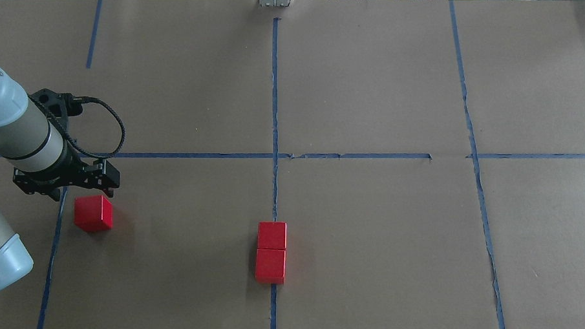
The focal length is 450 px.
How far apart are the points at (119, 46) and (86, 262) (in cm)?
47.9
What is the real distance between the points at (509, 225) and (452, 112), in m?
0.256
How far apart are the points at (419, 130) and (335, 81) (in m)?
0.206
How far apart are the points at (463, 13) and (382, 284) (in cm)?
66.2
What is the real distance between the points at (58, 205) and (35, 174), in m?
0.240
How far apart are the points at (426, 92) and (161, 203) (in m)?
0.587
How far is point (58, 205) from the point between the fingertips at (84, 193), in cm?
10.0
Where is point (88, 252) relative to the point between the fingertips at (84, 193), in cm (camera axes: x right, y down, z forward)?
-0.6, 10.6, 3.2
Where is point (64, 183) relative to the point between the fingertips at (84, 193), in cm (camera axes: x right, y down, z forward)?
2.5, -1.1, -12.0
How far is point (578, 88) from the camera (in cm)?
96.0
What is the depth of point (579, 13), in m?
1.030
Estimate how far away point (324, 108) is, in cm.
93.8
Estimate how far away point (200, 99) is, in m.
0.942
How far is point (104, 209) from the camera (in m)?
0.811
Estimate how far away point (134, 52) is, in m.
0.979
